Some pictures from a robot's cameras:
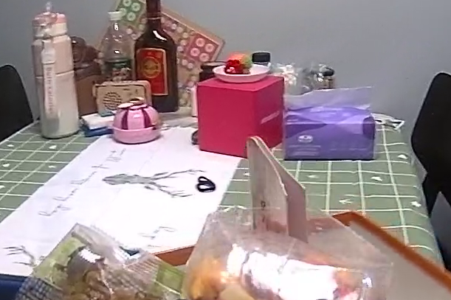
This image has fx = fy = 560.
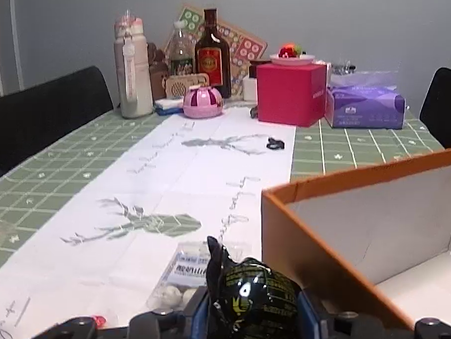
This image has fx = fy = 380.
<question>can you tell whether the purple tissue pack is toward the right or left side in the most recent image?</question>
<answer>right</answer>
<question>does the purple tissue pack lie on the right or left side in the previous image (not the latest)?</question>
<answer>right</answer>
